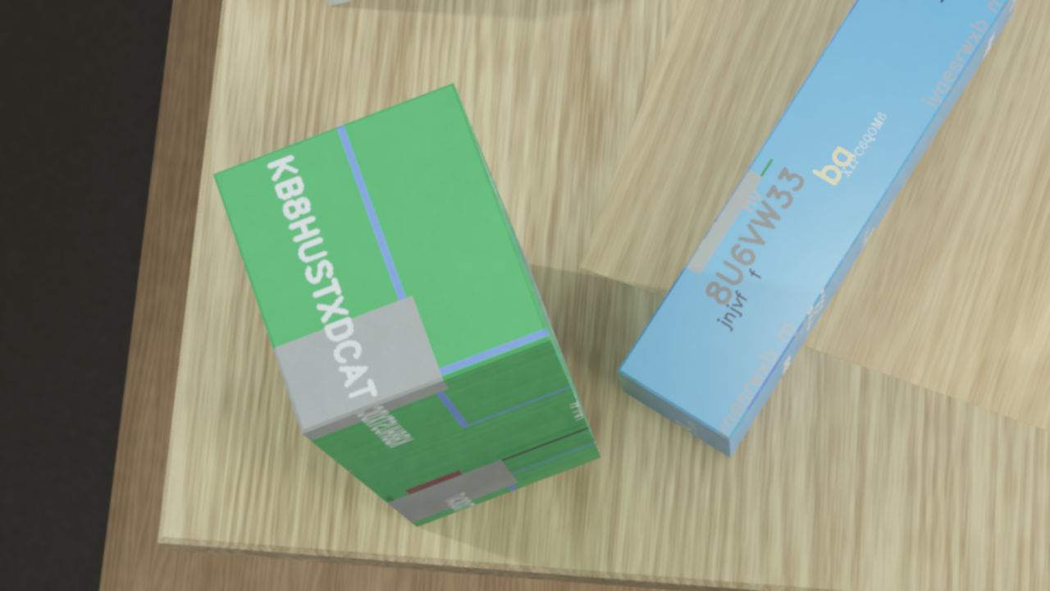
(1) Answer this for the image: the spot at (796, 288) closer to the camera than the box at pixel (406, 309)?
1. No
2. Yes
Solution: 1.
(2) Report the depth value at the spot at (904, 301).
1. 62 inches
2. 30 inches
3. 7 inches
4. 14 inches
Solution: 2.
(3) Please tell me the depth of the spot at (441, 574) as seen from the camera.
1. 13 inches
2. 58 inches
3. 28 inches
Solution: 2.
